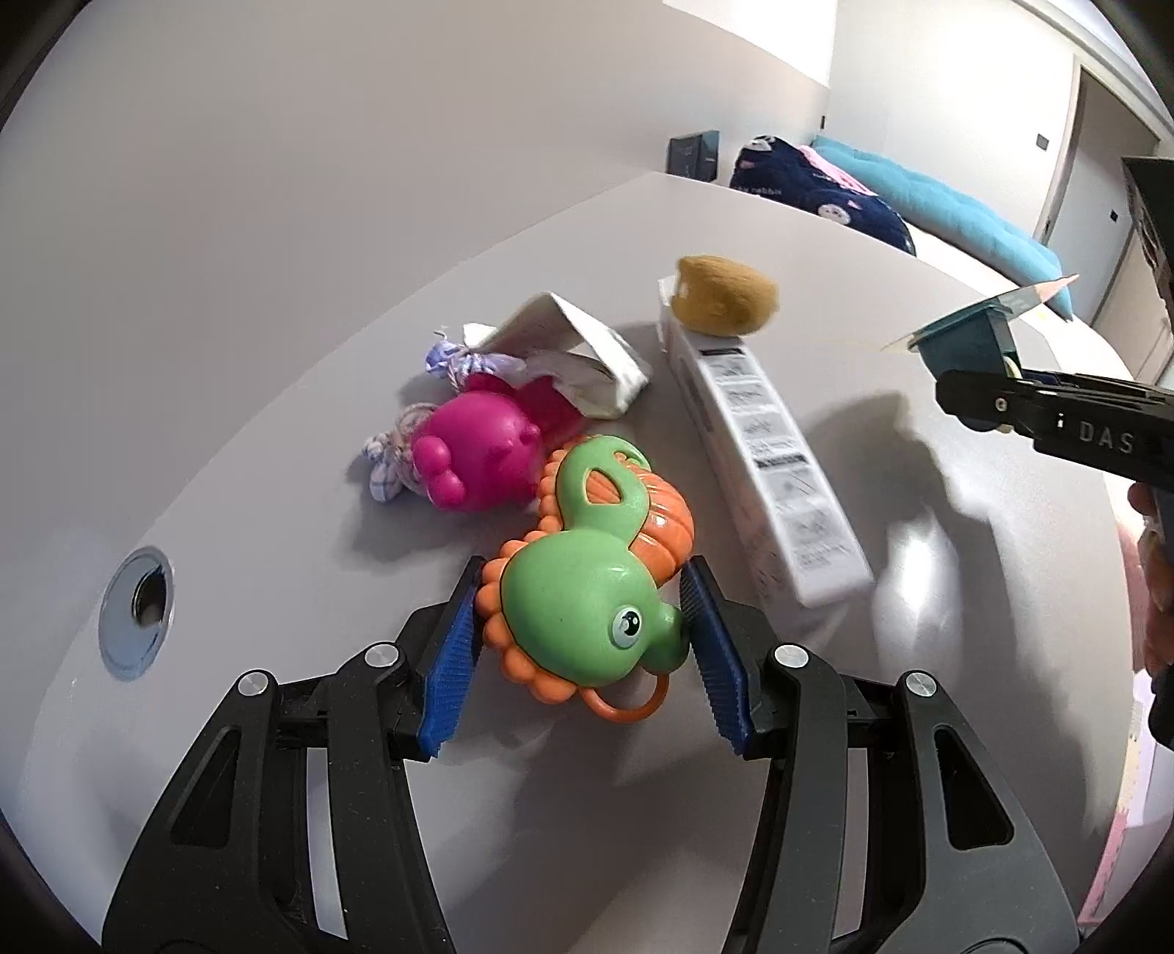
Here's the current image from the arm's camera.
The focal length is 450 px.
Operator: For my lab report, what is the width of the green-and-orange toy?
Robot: About 1.7 inches.
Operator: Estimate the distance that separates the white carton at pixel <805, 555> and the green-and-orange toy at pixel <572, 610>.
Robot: About 2.7 inches.
